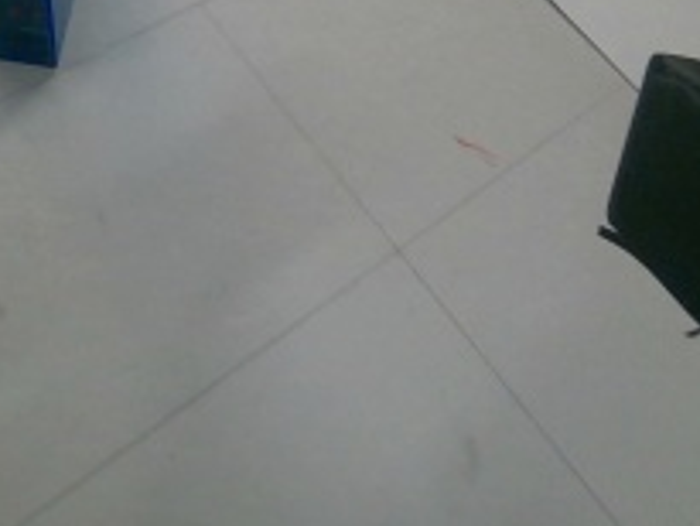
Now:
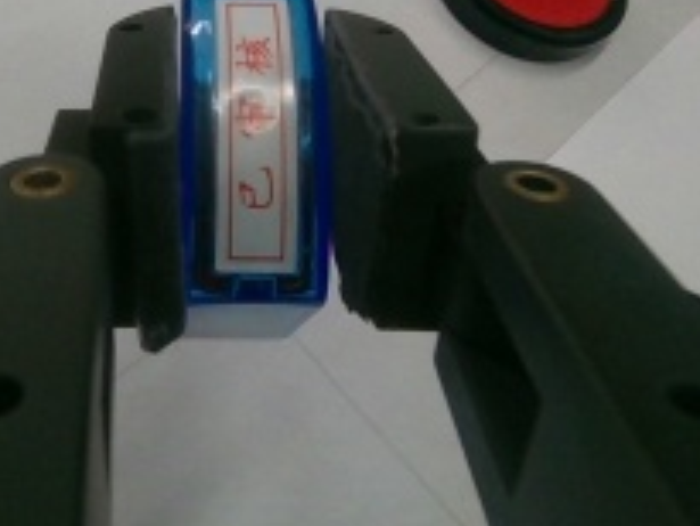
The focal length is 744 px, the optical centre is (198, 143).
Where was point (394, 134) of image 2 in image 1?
moved
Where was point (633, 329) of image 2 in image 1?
on the gripper
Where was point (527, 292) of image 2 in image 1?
on the gripper
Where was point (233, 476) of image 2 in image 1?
[171, 150]
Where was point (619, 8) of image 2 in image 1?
out of view
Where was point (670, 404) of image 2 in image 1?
on the gripper
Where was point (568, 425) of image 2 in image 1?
on the gripper
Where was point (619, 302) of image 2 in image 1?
on the gripper
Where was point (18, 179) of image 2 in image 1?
on the gripper
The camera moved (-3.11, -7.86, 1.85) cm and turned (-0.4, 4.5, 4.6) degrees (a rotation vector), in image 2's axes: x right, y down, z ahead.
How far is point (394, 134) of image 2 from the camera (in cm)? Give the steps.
Same point in image 1: it moved, so can't triangulate
Estimated depth ≈ 8.3 cm
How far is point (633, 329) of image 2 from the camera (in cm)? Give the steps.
Same point in image 1: it moves with the camera, so can't triangulate
Estimated depth ≈ 5.9 cm
